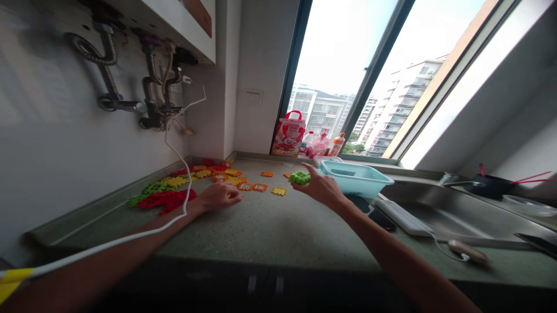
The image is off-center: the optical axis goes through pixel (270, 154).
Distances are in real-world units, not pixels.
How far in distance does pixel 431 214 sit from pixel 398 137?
67.4 cm

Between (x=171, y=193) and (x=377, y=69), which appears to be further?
(x=377, y=69)

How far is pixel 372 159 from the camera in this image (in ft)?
3.428

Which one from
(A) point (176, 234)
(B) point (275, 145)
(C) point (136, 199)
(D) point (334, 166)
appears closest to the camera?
(A) point (176, 234)

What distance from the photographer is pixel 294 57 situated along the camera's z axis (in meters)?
0.676

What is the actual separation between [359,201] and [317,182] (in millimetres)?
403

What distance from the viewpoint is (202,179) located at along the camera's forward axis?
534mm

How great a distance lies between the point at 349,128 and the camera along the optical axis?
829 millimetres

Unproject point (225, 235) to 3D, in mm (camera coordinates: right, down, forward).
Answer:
(-104, 250, 313)

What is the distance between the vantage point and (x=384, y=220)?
424 millimetres

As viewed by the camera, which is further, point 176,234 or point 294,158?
point 294,158

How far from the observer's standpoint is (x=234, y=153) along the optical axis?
0.809 meters

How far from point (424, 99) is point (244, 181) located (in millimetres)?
1277

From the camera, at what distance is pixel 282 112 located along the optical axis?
80.5 centimetres

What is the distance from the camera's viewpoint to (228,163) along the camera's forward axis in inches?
25.82

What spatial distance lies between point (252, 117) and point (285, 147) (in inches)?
11.12

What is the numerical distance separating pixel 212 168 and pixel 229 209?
306 mm

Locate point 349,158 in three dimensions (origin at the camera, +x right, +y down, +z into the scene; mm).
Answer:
(614, 35, 1029)

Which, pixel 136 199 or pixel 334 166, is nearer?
pixel 136 199

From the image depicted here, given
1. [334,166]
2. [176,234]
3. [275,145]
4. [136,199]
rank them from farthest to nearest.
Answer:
[275,145] > [334,166] > [136,199] > [176,234]

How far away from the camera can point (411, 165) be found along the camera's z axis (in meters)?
0.872

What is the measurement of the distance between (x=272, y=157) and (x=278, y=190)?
1.157 ft

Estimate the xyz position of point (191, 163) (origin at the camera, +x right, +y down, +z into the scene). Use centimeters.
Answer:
(-38.4, 5.8, 65.5)
